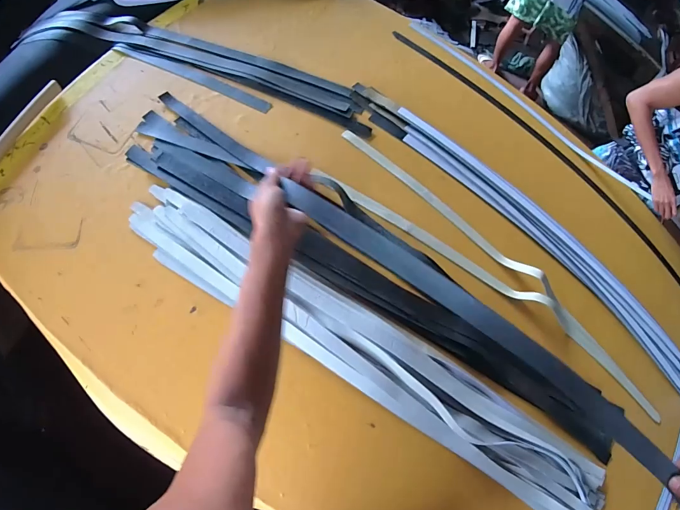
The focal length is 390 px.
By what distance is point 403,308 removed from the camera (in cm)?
68.1

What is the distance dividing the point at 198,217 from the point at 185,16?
0.611 metres

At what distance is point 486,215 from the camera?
0.800 metres

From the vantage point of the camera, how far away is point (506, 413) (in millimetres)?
622

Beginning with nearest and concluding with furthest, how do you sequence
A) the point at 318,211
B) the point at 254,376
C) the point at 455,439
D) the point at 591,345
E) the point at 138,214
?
the point at 254,376, the point at 318,211, the point at 455,439, the point at 138,214, the point at 591,345

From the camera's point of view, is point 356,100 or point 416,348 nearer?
point 416,348

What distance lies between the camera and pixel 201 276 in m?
0.637

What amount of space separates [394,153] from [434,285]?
1.367ft

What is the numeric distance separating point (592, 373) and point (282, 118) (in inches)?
33.54

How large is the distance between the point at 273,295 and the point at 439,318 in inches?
13.61

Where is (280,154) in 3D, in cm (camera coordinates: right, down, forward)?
(-11.6, -20.0, 75.2)

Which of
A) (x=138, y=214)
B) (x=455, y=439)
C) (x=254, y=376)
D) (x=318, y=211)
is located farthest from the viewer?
(x=138, y=214)

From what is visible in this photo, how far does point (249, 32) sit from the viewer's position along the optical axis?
0.861m

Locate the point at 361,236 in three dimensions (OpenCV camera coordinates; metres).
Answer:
(0.028, -0.024, 0.501)

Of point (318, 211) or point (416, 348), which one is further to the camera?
point (416, 348)

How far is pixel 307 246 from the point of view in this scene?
0.697 meters

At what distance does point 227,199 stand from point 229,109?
22.5 cm

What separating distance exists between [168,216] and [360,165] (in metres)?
0.384

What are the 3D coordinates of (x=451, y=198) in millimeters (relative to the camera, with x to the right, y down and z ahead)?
(232, -122, 794)

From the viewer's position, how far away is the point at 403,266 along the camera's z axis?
1.583 ft

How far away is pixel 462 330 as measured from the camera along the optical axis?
0.684 metres

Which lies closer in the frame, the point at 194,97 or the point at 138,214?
the point at 138,214

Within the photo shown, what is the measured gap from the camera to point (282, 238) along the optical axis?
489 millimetres
